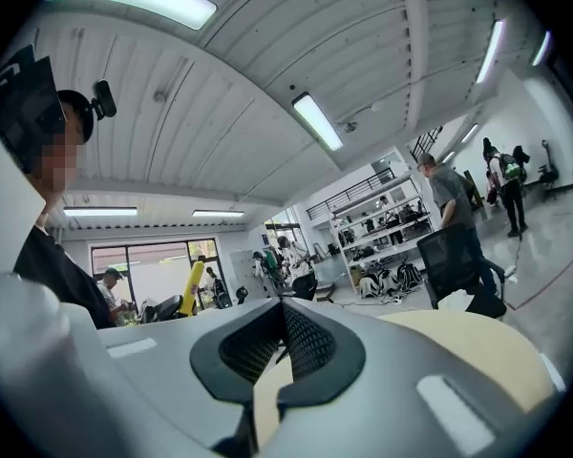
### Compare the depth of the spot at (181,114) and the spot at (392,273). Which is farther?
The spot at (392,273).

### Which one's nearer, the spot at (399,294) or the spot at (395,164)?
The spot at (399,294).

### What's the z-distance of the spot at (220,233) from the camera? (Unit: m)
4.44 meters.

